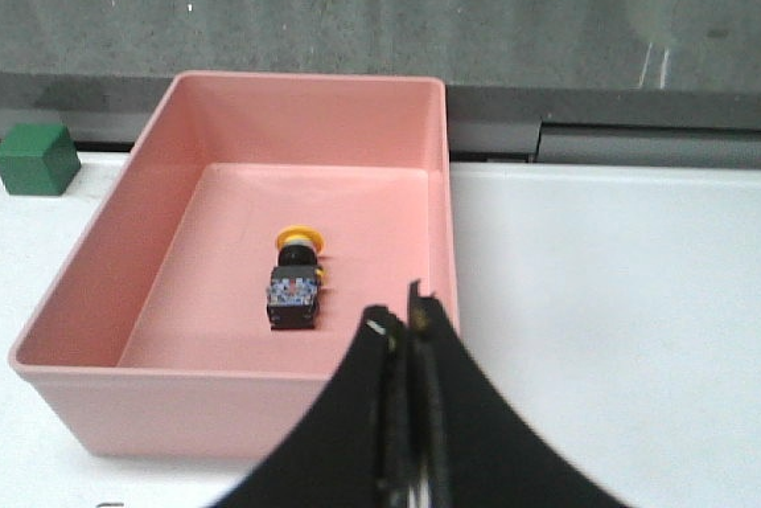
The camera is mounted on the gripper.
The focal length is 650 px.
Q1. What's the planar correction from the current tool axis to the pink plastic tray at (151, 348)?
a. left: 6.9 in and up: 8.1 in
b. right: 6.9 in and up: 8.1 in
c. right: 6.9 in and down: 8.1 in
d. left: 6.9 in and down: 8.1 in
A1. d

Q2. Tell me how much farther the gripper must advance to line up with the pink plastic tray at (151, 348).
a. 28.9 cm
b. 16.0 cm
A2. a

